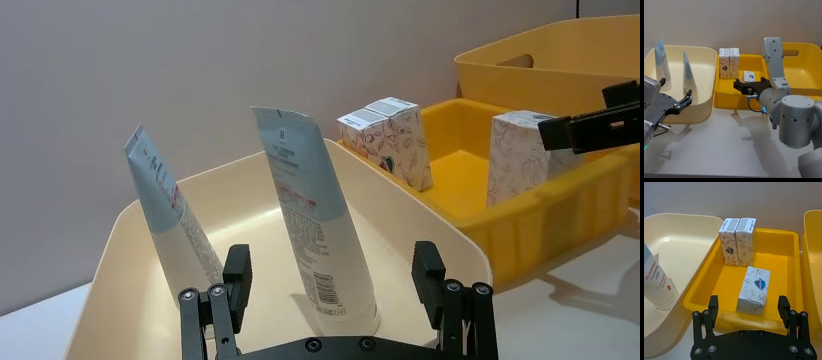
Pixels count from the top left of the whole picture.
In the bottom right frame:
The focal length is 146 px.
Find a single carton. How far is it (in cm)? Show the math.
Location: (754, 289)
Opposite edges: (749, 313), (757, 268)
Span in pixels = sqrt((757 - 749)^2 + (313 - 268)^2) = 46 px
Physical span ≈ 6.7 cm
Depth = focal length * physical span / span in pixels = 146 * 6.7 / 46 = 21.3 cm
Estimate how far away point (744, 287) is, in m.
0.195
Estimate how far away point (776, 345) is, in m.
0.109
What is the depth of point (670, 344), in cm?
24.0
